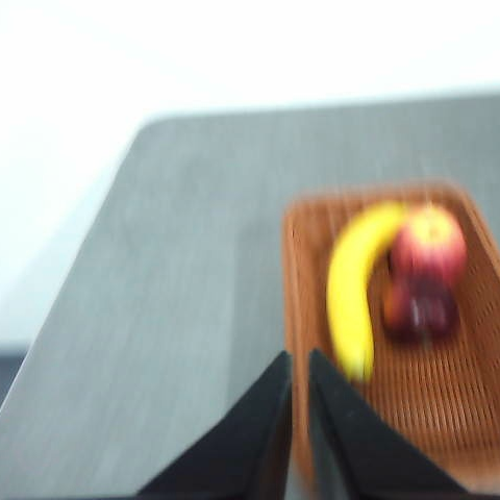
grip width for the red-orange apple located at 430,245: 2.4 in
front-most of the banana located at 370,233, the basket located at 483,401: the basket
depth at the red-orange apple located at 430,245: 16.5 in
